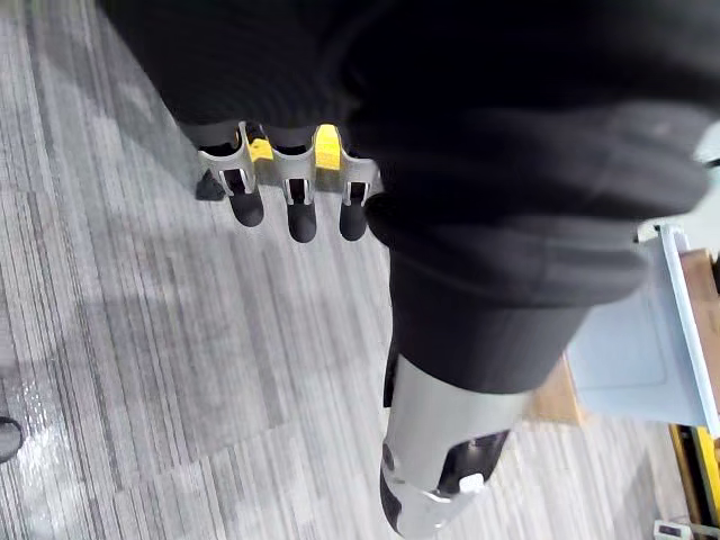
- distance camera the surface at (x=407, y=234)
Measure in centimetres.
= 6.1
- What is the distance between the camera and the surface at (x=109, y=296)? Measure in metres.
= 0.518
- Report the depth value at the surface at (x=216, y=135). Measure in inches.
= 3.9
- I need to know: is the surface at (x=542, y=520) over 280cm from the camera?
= No
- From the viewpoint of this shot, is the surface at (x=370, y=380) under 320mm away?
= No
